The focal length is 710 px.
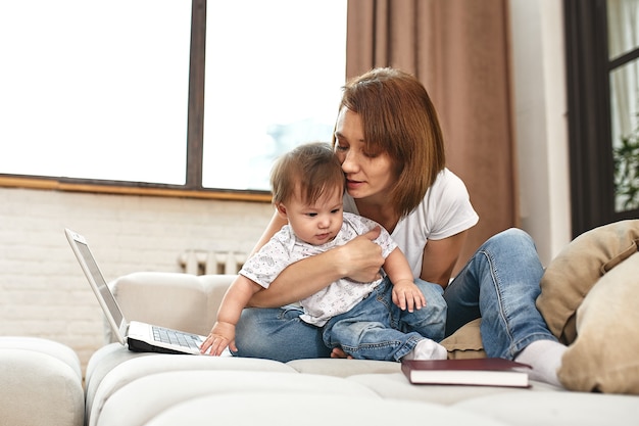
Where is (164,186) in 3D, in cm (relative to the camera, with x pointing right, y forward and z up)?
(-71, 326, 12)

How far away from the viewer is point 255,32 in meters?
3.54

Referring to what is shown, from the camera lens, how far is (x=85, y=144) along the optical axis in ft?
10.8

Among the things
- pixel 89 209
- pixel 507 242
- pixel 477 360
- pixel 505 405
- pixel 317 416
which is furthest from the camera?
pixel 89 209

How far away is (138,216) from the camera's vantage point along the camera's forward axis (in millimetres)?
3211

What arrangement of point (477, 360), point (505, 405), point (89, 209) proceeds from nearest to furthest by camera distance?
point (505, 405) < point (477, 360) < point (89, 209)

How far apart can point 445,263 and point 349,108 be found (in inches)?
18.3

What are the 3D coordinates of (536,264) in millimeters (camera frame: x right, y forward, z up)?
(404, 1316, -95)

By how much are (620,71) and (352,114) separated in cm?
194

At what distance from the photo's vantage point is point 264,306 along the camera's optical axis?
5.17 ft

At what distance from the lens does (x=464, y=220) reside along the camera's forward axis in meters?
1.73

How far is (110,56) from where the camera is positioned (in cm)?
335

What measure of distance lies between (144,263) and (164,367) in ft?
7.19

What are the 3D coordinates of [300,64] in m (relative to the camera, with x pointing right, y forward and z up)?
(-0.10, 3.59, 0.75)

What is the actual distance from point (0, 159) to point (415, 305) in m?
2.40

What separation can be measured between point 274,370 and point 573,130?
2517 mm

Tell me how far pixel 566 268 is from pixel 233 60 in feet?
8.51

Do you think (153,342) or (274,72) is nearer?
(153,342)

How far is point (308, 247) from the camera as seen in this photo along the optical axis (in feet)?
5.25

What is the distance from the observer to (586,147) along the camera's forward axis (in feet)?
10.5

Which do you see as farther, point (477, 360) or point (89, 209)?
point (89, 209)

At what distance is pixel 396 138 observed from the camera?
158 cm
